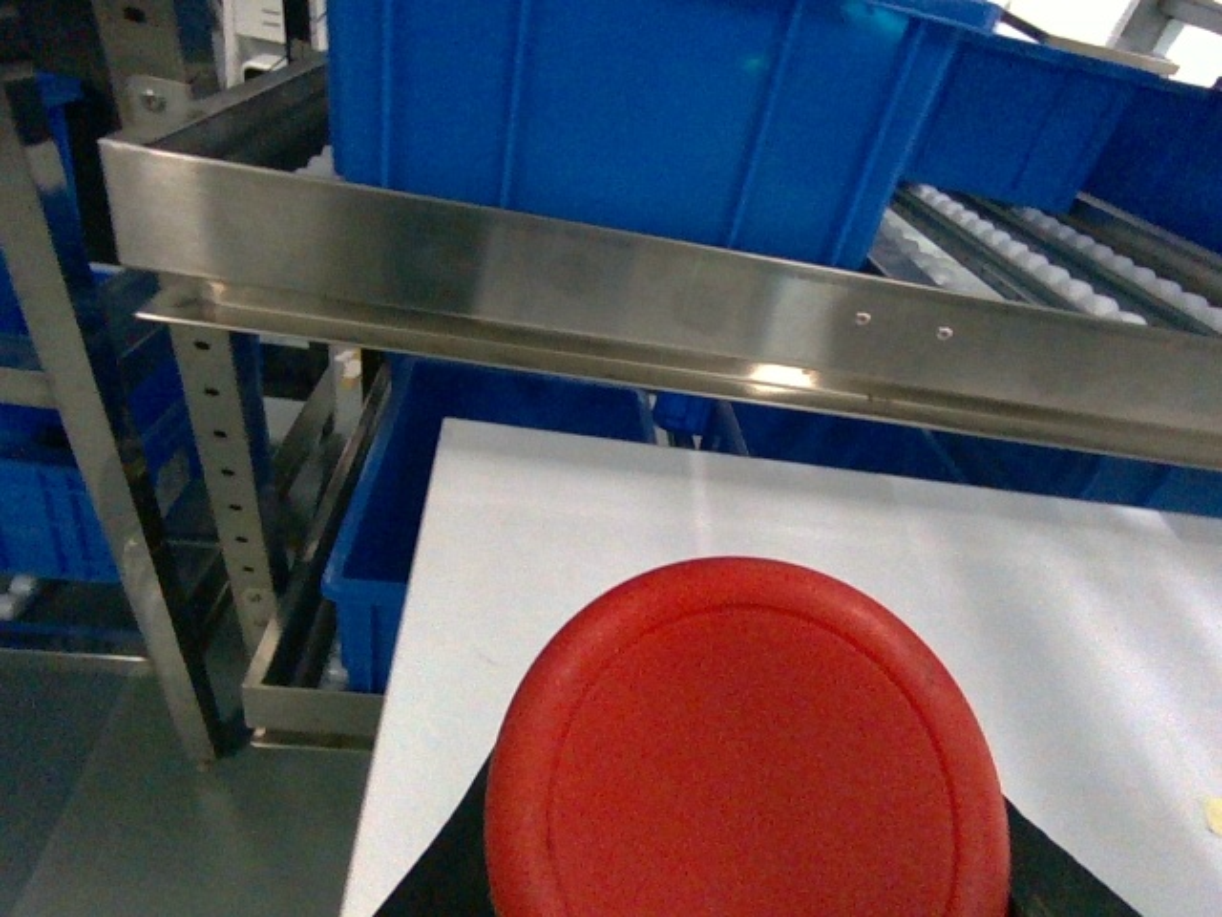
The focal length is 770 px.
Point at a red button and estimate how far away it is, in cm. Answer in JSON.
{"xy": [743, 755], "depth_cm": 6.7}
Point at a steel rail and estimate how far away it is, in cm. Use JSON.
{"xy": [632, 308], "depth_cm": 46.3}
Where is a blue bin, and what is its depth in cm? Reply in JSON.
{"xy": [632, 113], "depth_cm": 41.2}
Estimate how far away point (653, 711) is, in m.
0.067
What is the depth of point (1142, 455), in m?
0.575
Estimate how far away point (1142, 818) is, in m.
0.446
